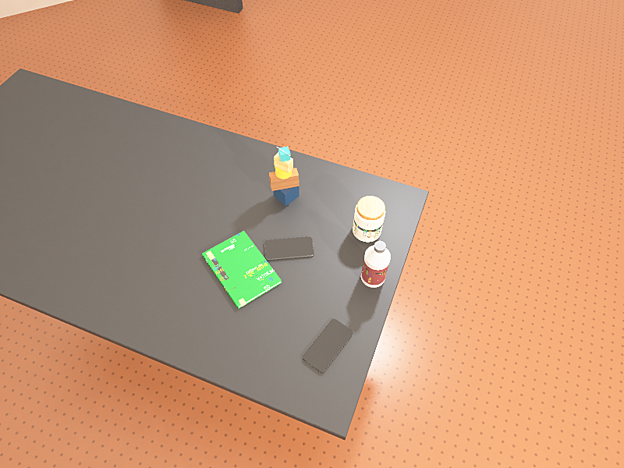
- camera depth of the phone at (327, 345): 1.28 m.
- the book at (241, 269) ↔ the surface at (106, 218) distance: 0.47 m.
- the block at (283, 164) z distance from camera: 1.43 m.
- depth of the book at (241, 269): 1.40 m.
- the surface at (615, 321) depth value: 2.23 m.
